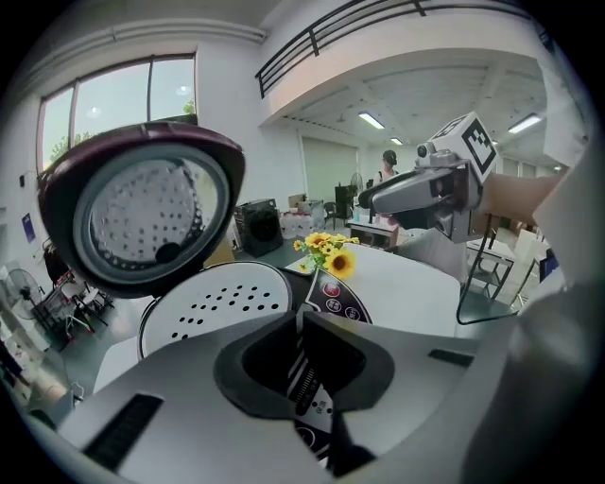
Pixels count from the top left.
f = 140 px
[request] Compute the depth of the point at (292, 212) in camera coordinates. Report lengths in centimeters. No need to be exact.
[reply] 303 cm
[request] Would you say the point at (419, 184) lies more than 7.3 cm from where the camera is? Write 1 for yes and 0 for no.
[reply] 1
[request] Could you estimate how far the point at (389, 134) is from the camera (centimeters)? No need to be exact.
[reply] 373 cm
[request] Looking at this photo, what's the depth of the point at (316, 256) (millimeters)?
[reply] 417 mm
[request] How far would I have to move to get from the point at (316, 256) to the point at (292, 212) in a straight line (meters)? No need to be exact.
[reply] 2.71 m
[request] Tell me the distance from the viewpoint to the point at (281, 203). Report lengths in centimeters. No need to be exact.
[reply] 347 cm
